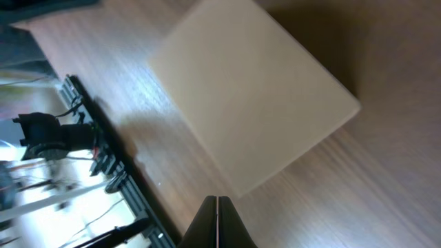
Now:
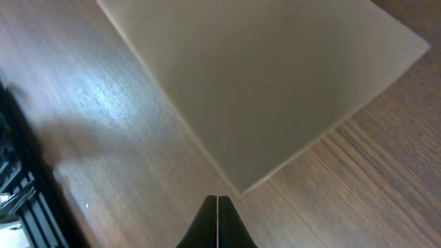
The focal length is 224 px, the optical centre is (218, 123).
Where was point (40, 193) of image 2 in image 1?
[129, 175]
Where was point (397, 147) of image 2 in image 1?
[376, 150]
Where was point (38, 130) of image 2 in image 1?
[119, 131]
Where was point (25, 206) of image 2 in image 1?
[121, 183]
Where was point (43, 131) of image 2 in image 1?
[123, 131]
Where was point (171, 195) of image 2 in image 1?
[214, 179]
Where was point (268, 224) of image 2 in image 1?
[280, 201]
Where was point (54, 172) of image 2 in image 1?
[134, 161]
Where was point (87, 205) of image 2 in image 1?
[159, 183]
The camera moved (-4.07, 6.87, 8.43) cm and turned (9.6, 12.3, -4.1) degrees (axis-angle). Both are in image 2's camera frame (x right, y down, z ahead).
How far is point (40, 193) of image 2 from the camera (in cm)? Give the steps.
In image 1: (129, 175)
Lens distortion: small
Without the rotation = (129, 175) rotated by (-9.6, -12.3, 4.1) degrees = (54, 216)
Disparity in y = 216 - 193 = 23 px
Pixels from centre = 216 - 123 = 93 px
Depth = (focal length * move down - pixels from centre * move ahead) / disparity = (224 * 6.87 - 93 * 8.43) / 23 = (1538.88 - 783.99) / 23 = 754.89 / 23 = 32.8 cm
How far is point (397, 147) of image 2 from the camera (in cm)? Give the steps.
In image 1: (376, 150)
Lens distortion: small
Without the rotation = (376, 150) rotated by (-9.6, -12.3, 4.1) degrees = (313, 193)
Disparity in x = 313 - 397 = -84 px
Pixels from centre = 313 - 218 = 95 px
Depth = (focal length * move right - pixels from centre * move ahead) / disparity = (224 * (-4.07) - 95 * 8.43) / (-84) = (-911.68 - 800.85) / (-84) = -1712.53 / (-84) = 20.4 cm
